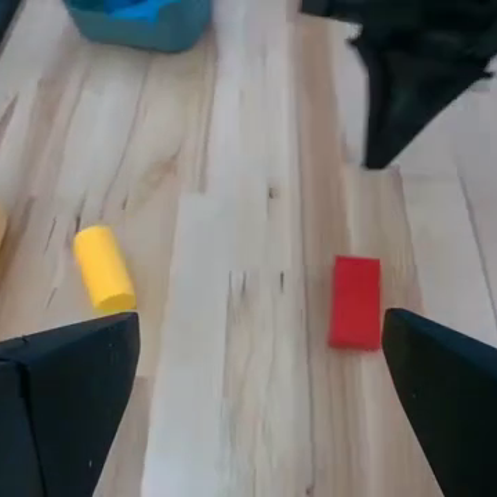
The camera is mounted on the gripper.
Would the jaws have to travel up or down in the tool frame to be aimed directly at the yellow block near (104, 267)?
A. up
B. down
B. down
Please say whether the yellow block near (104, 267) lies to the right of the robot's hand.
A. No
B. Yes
A. No
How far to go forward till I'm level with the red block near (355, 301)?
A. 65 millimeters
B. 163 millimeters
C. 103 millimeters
B. 163 millimeters
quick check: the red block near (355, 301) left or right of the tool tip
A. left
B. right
B. right
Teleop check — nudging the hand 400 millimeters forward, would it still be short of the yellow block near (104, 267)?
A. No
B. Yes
A. No
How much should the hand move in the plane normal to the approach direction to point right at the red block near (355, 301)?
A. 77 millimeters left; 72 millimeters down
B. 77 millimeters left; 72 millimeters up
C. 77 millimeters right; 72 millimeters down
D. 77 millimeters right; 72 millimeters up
C. 77 millimeters right; 72 millimeters down
